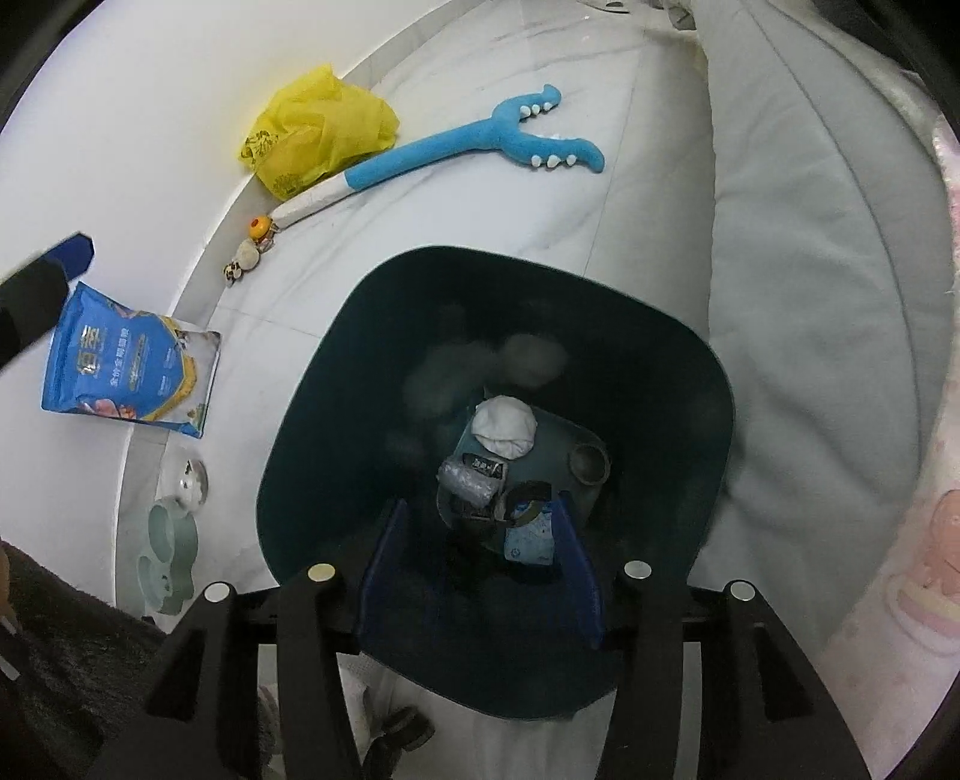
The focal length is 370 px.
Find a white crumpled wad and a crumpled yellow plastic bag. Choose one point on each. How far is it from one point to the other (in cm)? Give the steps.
White crumpled wad: at (504, 425), depth ≈ 41.9 cm
Crumpled yellow plastic bag: at (321, 129), depth ≈ 50.4 cm
Offset across the image ≈ 63.0 cm
Depth offset = 50.4 - 41.9 = 8.5 cm
Straight-line distance = sqrt(offset across the image^2 + depth offset^2) = sqrt(63.0^2 + 8.5^2) = 63.6 cm
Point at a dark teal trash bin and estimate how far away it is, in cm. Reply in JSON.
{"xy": [336, 420], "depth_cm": 23.0}
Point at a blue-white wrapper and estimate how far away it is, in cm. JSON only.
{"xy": [530, 540], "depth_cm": 39.6}
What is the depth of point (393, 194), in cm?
58.5
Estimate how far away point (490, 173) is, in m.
0.55
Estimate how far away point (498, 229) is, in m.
0.52
